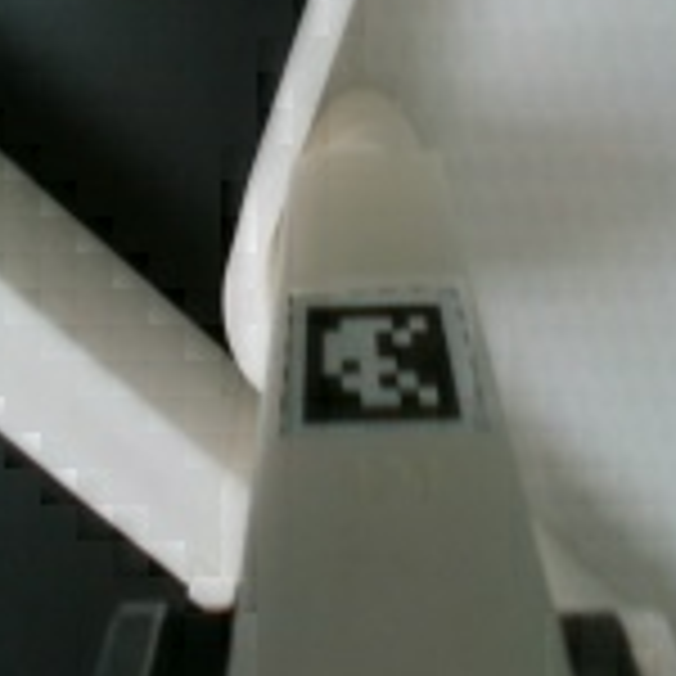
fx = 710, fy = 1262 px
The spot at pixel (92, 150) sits 17.6cm from the camera.
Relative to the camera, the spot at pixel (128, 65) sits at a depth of 17.1cm.
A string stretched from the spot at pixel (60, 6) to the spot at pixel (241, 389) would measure 6.7cm.
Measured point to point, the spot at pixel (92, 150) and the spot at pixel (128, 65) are 1.6cm apart.
